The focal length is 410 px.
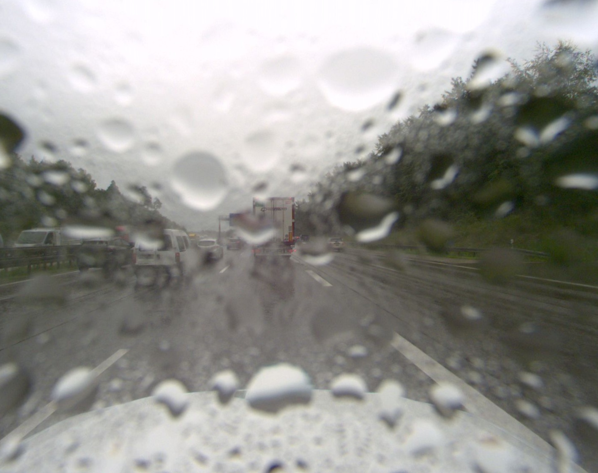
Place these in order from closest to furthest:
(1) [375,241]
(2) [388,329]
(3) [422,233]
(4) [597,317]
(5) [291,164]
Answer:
(2) [388,329] → (4) [597,317] → (5) [291,164] → (3) [422,233] → (1) [375,241]

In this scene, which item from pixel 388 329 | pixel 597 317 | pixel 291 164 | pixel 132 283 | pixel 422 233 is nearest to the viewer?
pixel 388 329

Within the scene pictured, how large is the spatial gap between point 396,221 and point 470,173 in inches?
1116

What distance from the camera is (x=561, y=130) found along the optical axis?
85.1 feet

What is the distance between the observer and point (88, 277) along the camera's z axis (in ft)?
57.1

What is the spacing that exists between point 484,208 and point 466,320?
38.1m

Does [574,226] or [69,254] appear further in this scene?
[574,226]

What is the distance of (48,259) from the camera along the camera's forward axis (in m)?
18.3

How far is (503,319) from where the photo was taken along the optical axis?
7.70 m

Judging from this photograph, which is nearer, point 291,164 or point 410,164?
point 291,164

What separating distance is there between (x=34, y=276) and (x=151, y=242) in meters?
7.31

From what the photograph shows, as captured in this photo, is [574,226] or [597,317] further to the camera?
[574,226]

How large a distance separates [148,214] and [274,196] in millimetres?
11940

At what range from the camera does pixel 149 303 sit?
558 inches

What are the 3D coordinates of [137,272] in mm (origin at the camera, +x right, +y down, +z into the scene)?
(-5801, 1254, 14155)

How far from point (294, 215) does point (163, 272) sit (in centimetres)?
1254

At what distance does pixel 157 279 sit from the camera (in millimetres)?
14381

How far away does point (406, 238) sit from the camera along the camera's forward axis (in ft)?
156

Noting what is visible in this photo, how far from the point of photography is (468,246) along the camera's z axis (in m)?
32.9

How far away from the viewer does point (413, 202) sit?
57.6 meters

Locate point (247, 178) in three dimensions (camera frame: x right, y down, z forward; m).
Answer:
(-3.32, -3.54, 25.13)

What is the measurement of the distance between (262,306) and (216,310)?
1705 centimetres

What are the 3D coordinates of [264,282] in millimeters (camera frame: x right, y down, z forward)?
(-2232, 2829, 25376)
